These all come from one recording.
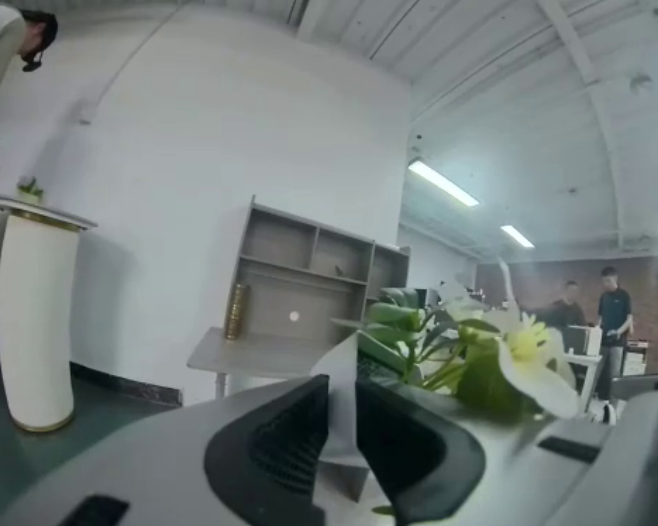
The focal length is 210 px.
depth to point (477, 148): 2.07 meters
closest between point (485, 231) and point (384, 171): Point (384, 171)
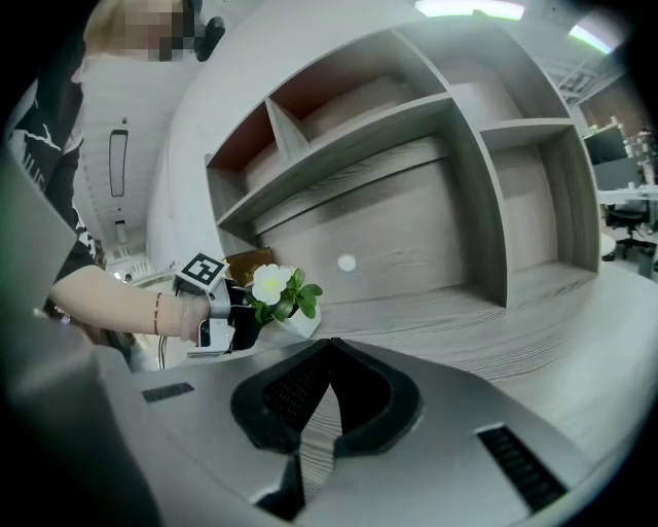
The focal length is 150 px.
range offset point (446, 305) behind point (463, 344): 0.10 meters
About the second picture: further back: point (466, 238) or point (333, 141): Point (466, 238)
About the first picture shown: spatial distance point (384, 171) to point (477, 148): 1.76 meters
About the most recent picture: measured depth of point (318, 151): 0.24 meters
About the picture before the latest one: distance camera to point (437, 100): 1.65 meters
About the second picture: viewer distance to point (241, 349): 0.23 meters
